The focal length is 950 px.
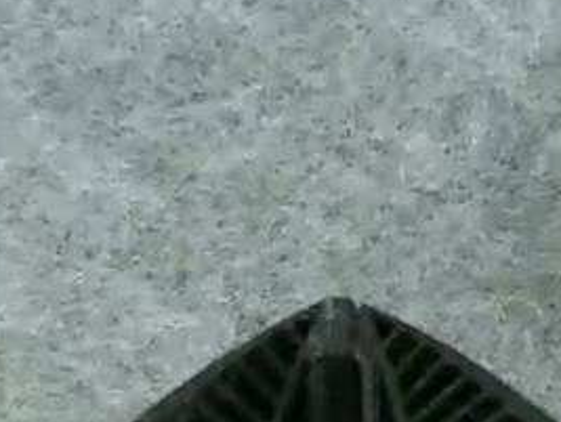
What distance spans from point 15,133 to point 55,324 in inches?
1.30

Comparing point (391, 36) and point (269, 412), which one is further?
point (391, 36)

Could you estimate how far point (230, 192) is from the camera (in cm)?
15.8

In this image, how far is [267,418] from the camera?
4.22 inches

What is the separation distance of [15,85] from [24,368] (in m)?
0.05

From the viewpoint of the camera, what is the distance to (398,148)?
0.501ft

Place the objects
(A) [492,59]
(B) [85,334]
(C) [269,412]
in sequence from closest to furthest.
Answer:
(C) [269,412], (A) [492,59], (B) [85,334]

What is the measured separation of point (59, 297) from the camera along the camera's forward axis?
167mm

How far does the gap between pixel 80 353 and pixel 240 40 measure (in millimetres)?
61

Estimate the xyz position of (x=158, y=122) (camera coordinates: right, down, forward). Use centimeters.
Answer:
(-1.9, -1.4, 15.6)

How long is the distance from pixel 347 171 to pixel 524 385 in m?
0.05

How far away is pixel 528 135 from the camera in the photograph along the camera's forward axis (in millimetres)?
149

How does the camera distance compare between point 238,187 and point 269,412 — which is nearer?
point 269,412

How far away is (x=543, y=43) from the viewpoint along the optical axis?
0.14 meters

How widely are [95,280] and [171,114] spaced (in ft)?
0.10

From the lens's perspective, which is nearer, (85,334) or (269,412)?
(269,412)

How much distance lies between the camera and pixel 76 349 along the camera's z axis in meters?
0.17

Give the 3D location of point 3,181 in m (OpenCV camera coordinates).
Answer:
(-0.045, -0.005, 0.162)

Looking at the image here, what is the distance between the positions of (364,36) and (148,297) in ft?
0.19

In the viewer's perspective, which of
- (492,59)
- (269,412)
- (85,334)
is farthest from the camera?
(85,334)

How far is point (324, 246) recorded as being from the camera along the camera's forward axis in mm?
159

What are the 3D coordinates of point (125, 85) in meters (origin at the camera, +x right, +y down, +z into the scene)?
(-0.025, -0.020, 0.155)

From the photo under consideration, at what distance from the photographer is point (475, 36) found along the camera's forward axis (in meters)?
0.15
